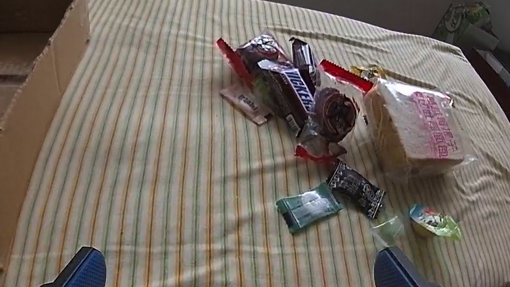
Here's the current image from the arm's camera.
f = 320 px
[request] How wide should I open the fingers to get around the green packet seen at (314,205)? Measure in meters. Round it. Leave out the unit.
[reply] 0.02
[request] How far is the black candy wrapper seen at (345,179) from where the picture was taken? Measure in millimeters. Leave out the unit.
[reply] 237
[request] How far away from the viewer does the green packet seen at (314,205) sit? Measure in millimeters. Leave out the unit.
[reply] 222
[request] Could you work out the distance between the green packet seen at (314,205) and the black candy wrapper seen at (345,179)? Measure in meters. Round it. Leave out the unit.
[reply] 0.04
